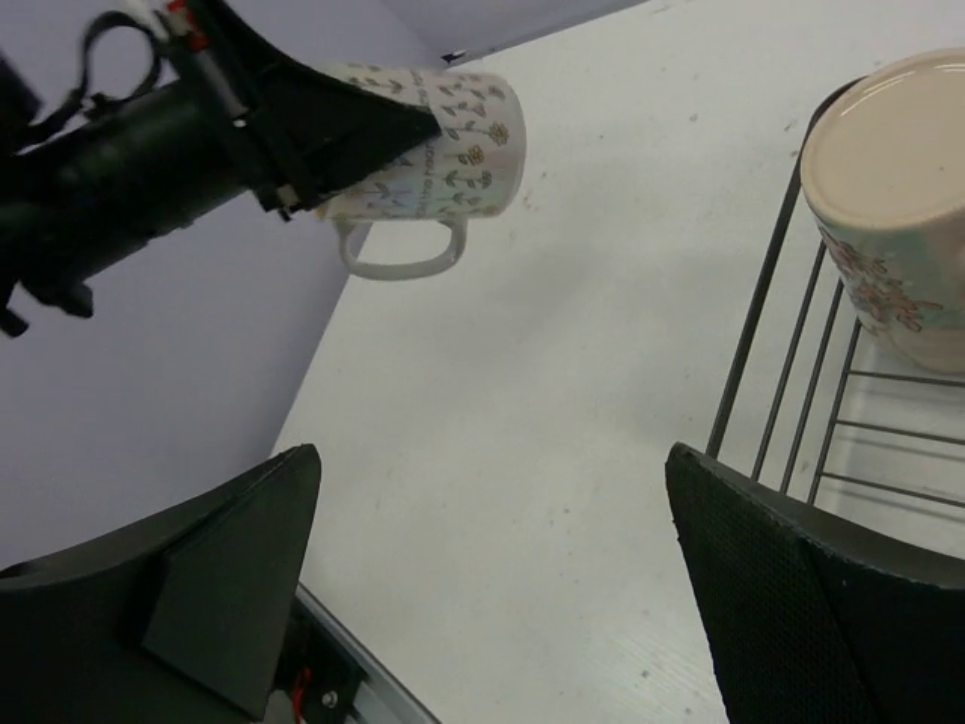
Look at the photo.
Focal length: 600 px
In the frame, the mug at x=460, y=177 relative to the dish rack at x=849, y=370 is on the left.
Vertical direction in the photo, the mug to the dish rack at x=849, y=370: down.
